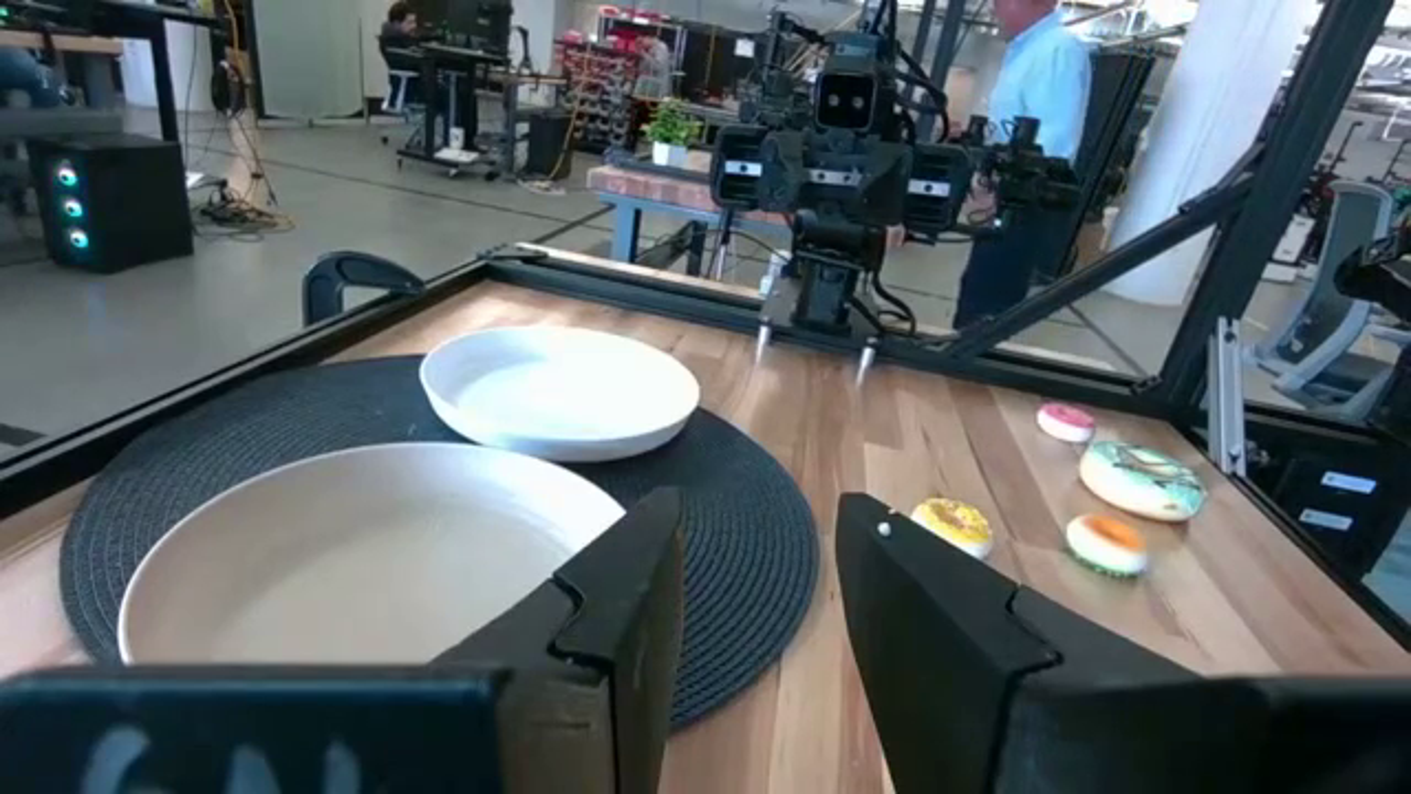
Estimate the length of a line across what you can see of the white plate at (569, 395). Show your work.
Actual span ≈ 18.5 cm
Edges: (428, 393), (697, 393)
Span in pixels = 697 - 428 = 269 px
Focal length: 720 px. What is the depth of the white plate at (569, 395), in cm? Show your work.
Depth = focal length * actual span / span in pixels = 720 * 18.5 / 269 = 49.5 cm
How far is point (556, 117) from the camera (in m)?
4.507
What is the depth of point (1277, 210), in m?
0.639
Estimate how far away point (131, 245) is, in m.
2.818
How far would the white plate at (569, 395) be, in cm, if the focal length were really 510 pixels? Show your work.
Depth = focal length * actual span / span in pixels = 510 * 18.5 / 269 = 35.1 cm
